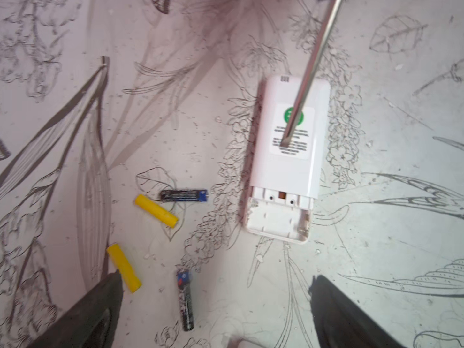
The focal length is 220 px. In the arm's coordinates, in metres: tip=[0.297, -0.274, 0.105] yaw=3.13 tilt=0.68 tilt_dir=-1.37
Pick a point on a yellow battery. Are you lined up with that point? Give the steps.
Yellow battery: pixel (147, 204)
Spot straight below the gripper: (230, 251)
Offset right in the image ~ -0.073 m
Offset up in the image ~ 0.038 m
Image right, in the arm's axes = (cos(yaw), sin(yaw)) = (cos(3.13), sin(3.13)) = (-1.000, 0.012)
Image up, in the arm's axes = (-sin(yaw), cos(yaw)) = (-0.012, -1.000)
Move = offset right * image right + offset up * image up = -0.073 * (-1.000, 0.012) + 0.038 * (-0.012, -1.000) = (0.073, -0.039) m
Goal = tip + move = (0.297, -0.274) + (0.073, -0.039) = (0.370, -0.313) m
Distance to move = sqrt(0.073**2 + (-0.039)**2) = 0.083 m
Lined up (within 0.02 m)? 0.083 >= 0.02, so no
